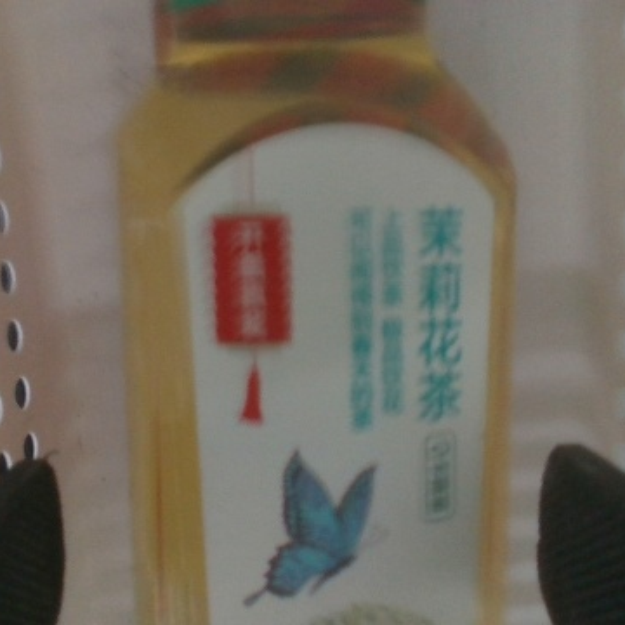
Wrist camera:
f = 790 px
The tea bottle near (315, 330) sits 1.4 inches from the gripper's fingertips.
